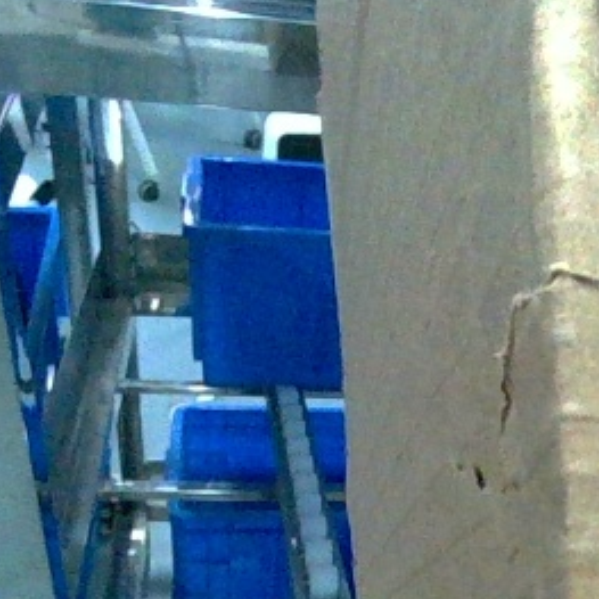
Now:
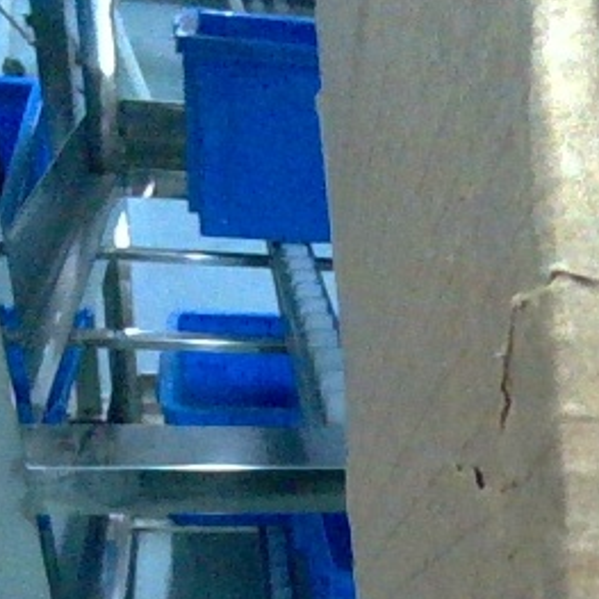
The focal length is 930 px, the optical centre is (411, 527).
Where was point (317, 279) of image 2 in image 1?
[306, 432]
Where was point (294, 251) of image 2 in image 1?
[287, 397]
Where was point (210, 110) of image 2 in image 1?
[214, 280]
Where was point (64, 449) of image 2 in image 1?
out of view
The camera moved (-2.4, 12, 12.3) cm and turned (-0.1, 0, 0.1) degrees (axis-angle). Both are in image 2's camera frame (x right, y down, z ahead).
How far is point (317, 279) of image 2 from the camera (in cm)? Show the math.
Same point in image 1: (306, 432)
Lens distortion: small
With the camera's turn undone = (306, 432) rotated by (0.1, 0, -0.1) degrees = (306, 431)
Parallax in y = 431 - 279 = 152 px
Pixels from centre = 431 - 527 = -96 px
Depth = (focal length · move down - pixels from centre · move ahead) / parallax = (930 · 12 - (-96) · 12.3) / 152 = (11160 - (-1180.8)) / 152 = 12340.8 / 152 = 81.2 cm
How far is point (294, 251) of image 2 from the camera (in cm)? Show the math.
Same point in image 1: (287, 397)
Lens distortion: small
With the camera's turn undone = (287, 397) rotated by (0.1, 0, -0.1) degrees = (287, 396)
Parallax in y = 396 - 251 = 145 px
Pixels from centre = 396 - 527 = -131 px
Depth = (focal length · move down - pixels from centre · move ahead) / parallax = (930 · 12 - (-131) · 12.3) / 145 = (11160 - (-1611.3)) / 145 = 12771.3 / 145 = 88.1 cm
